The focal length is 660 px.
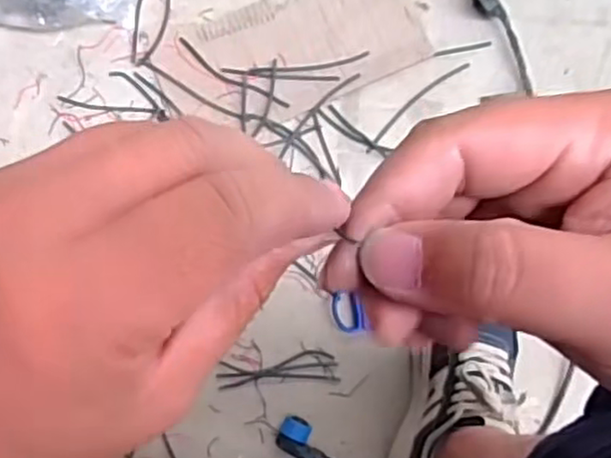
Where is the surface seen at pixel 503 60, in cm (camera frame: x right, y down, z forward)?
(20.8, -18.3, 85.0)

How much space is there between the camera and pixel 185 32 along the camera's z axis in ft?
2.53

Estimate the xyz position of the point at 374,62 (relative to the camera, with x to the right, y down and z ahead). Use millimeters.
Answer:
(65, -182, 810)

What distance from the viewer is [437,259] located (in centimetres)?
16.4

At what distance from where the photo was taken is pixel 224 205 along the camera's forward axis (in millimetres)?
132

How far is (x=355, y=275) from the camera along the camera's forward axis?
17.4cm

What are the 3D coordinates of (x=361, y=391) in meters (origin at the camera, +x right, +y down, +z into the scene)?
(0.057, 0.187, 0.762)

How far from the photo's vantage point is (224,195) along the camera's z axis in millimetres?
133

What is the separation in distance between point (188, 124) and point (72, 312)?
0.166ft

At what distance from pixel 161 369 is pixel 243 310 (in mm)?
26

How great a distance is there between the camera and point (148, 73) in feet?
2.48

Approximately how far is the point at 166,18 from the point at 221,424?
46.9 centimetres

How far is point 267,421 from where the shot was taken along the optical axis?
738mm

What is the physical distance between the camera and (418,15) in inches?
32.98

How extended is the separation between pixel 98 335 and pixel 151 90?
67.5 cm

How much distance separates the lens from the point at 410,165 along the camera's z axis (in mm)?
176
